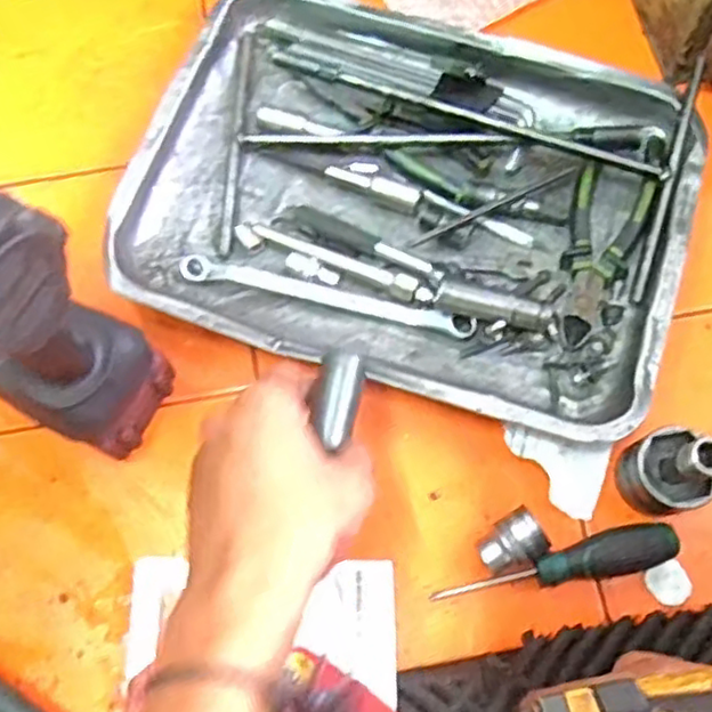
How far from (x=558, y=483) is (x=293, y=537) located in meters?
0.26

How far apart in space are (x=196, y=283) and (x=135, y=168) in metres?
0.09

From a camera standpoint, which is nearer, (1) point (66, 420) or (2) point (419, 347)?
(1) point (66, 420)

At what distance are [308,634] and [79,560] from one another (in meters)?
0.16

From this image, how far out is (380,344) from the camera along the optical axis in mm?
524

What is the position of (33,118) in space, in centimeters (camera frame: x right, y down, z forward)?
(-25.8, -19.1, 59.9)

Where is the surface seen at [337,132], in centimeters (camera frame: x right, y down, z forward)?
(-1.4, -17.1, 57.4)

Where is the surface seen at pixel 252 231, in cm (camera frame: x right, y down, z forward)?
(-7.6, -9.2, 54.8)

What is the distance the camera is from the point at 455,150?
0.57 m

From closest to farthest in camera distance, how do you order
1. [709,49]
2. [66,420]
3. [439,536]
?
[66,420], [439,536], [709,49]

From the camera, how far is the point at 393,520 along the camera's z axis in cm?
49.8

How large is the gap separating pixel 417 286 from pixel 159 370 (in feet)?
0.61

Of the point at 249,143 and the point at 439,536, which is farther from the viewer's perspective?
the point at 249,143

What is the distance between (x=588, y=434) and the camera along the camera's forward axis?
1.547 ft

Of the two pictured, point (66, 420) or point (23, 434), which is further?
point (23, 434)

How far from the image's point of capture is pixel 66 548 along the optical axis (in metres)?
0.50

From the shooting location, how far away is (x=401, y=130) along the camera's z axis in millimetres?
578

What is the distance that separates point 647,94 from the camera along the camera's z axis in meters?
0.56

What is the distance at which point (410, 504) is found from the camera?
500 mm

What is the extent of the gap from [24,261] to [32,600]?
0.29 m

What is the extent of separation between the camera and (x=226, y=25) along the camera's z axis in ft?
1.95

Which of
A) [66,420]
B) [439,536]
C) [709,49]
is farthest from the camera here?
[709,49]

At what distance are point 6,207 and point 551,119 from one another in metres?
0.44
